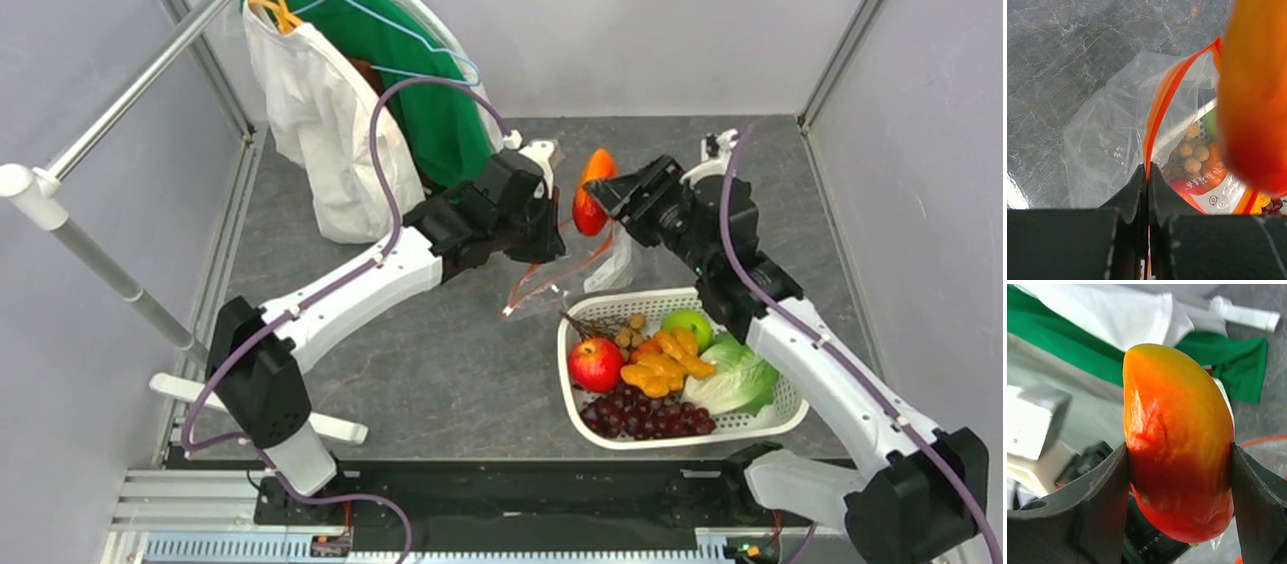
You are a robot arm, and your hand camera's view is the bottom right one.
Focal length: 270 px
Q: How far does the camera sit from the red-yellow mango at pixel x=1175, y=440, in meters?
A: 0.122
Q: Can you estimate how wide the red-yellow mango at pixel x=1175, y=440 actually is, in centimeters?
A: 5.2
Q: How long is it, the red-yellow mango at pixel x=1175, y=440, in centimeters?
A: 9.7
